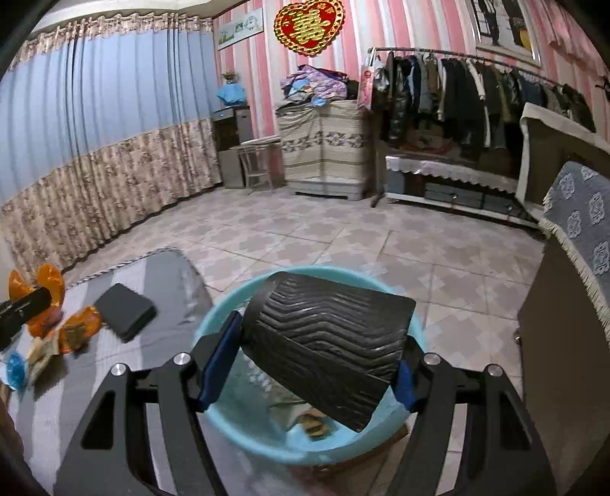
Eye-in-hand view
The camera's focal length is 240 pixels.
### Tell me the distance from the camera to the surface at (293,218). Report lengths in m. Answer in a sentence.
The surface at (293,218) sits about 1.77 m away.

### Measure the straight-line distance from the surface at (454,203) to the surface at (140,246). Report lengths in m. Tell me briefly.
Around 2.64 m.

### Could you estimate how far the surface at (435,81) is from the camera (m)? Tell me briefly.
Somewhere near 1.11 m.

